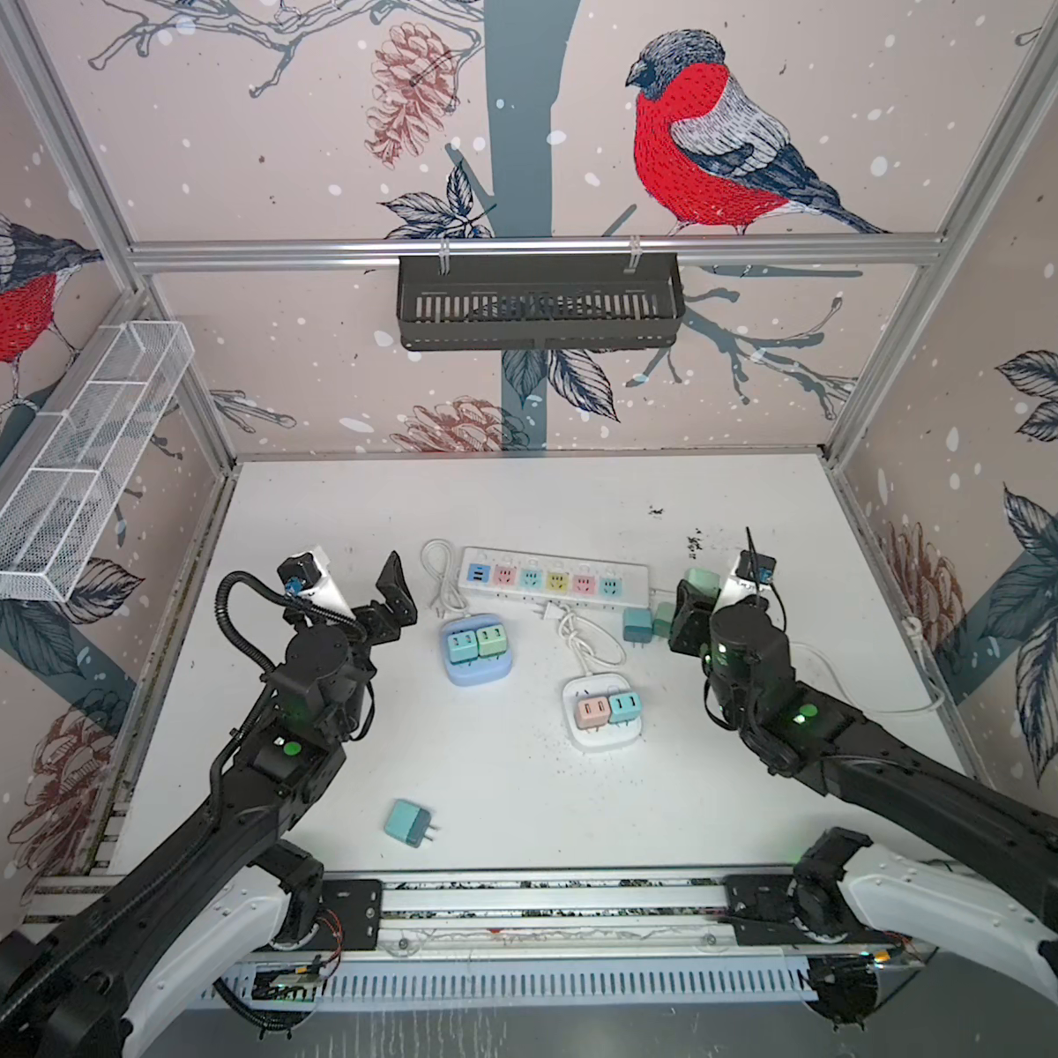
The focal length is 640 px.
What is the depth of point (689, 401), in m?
1.196
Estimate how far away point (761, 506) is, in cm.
116.1
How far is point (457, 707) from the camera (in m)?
0.920
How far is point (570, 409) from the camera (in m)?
1.210
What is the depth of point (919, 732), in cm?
89.2
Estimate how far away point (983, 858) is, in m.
0.470
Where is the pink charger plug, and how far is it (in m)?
(592, 713), 0.830 m
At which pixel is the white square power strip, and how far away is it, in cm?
(601, 709), 83.2 cm
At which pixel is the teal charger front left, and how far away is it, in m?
(462, 645), 0.893 m
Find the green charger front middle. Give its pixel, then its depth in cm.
(488, 641), 90.3 cm
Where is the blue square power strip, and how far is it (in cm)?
(492, 671), 93.1 cm
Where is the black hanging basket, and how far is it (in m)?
(457, 303), 1.082 m
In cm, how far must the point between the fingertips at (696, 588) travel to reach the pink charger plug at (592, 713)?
21.0
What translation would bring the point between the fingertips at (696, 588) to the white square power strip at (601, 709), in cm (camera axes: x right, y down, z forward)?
-12.1, 15.8, 0.6
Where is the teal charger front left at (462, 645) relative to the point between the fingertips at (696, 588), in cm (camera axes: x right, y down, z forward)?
-30.5, 8.8, 6.8
